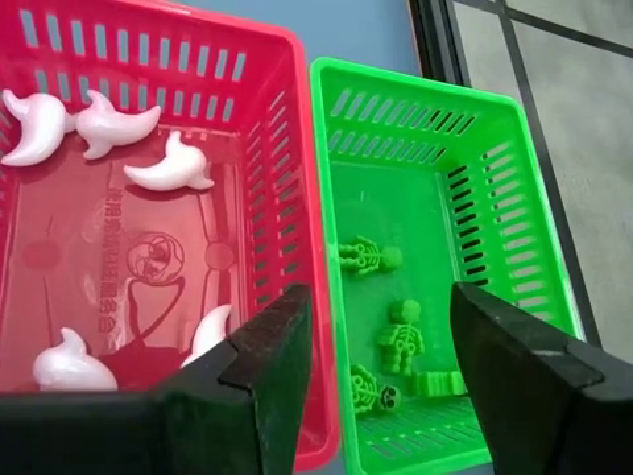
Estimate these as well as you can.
Tell me the distance between the camera and point (570, 91).
Answer:
163.9 cm
Tell me the distance between the camera and point (413, 99).
Answer:
18.8 cm
Tell me the distance between the camera and point (162, 87).
Answer:
17.6 cm
Tell me the distance between the camera and point (301, 96).
Answer:
15.7 cm
Tell me the distance between the camera and point (467, 370).
Answer:
9.2 cm
Tell me the distance between the camera and point (620, 145).
Answer:
164.6 cm
